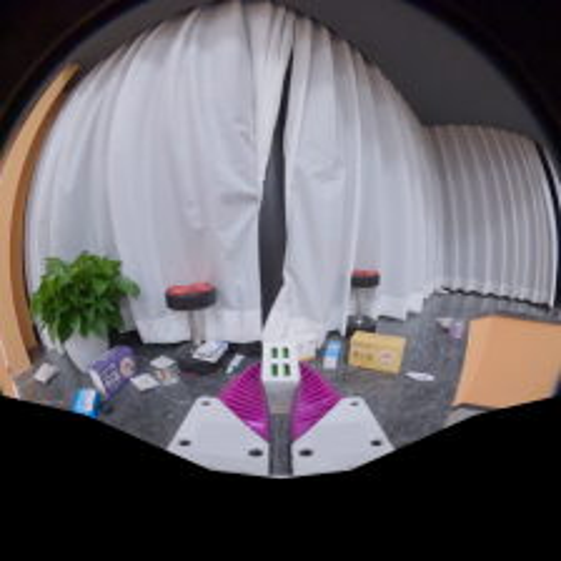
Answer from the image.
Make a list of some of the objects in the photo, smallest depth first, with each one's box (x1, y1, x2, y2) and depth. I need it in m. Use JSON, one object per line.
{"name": "purple box", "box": [88, 346, 138, 398], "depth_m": 0.426}
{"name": "black and red stool", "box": [165, 283, 218, 376], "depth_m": 0.579}
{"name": "yellow box", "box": [348, 331, 406, 373], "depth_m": 0.604}
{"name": "blue and white box", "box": [323, 341, 341, 368], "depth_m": 0.659}
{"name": "white box", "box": [296, 333, 318, 361], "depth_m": 0.700}
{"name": "black and red stool", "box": [346, 270, 381, 338], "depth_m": 0.817}
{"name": "white curtain", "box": [265, 18, 438, 341], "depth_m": 0.837}

